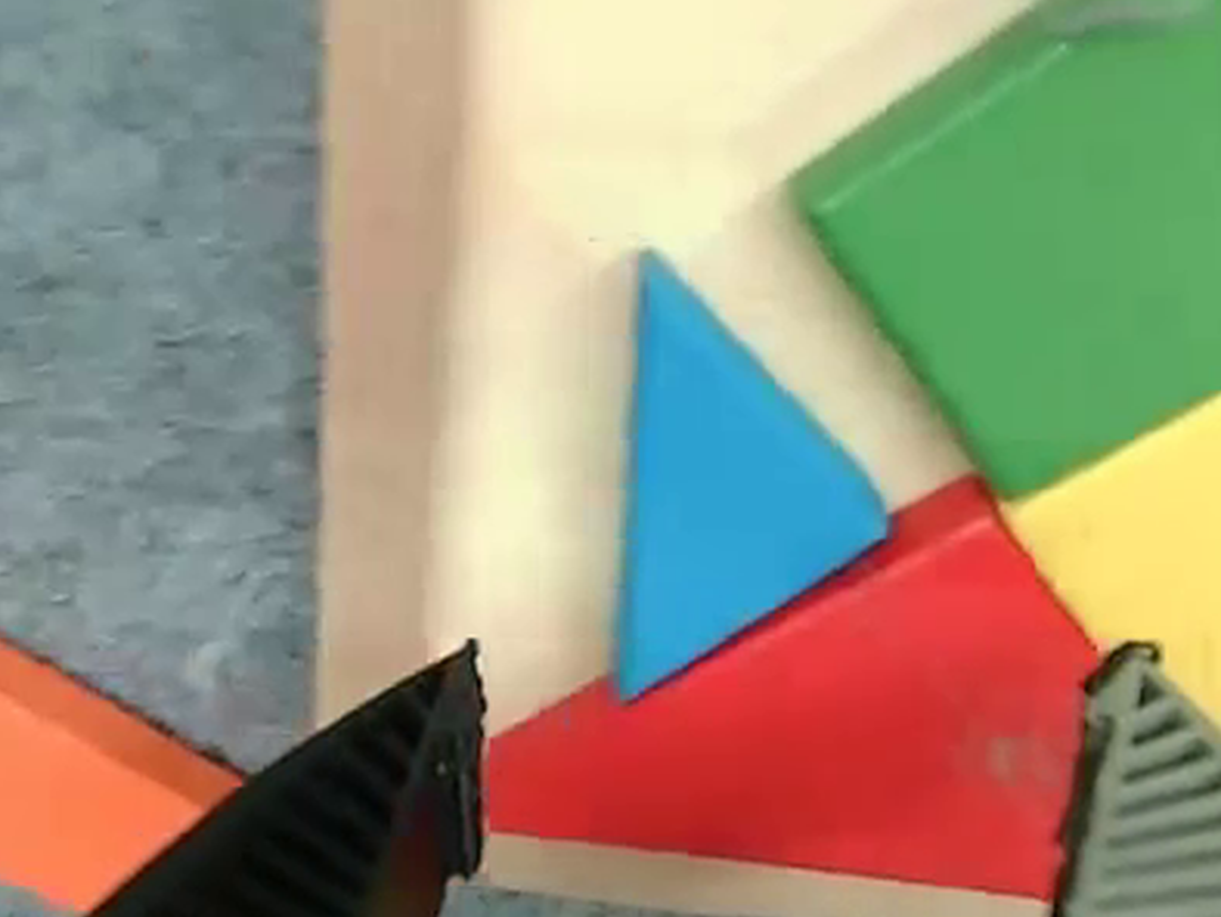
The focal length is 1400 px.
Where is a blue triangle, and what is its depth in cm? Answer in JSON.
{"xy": [729, 494], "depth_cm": 13.1}
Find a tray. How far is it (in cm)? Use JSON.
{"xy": [367, 212], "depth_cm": 12.0}
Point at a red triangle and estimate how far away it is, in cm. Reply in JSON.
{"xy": [785, 797], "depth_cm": 14.9}
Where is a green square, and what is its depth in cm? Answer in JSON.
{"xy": [1098, 212], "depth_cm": 11.3}
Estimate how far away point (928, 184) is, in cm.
11.3
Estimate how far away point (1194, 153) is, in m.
0.110
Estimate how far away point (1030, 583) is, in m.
0.133
